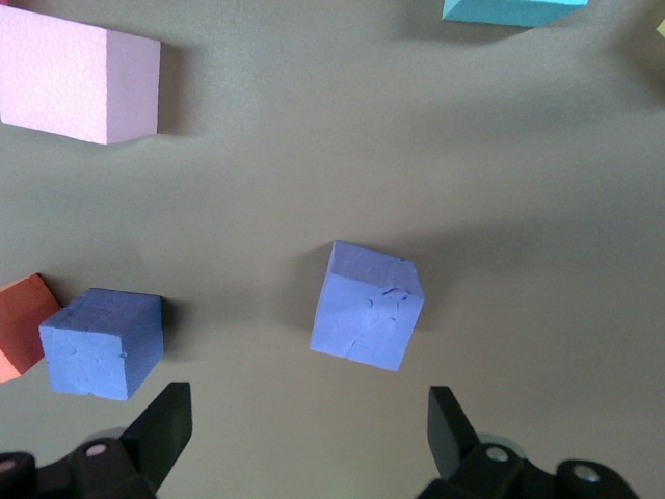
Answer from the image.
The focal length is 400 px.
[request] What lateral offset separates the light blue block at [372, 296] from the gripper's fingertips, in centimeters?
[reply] Right 3.3 centimeters
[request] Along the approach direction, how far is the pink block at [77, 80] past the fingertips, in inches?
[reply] 2.4 inches
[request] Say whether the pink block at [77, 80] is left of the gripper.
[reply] Yes
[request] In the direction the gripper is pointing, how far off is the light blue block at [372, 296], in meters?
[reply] 0.090 meters
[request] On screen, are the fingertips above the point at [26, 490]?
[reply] Yes
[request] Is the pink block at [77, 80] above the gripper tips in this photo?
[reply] Yes
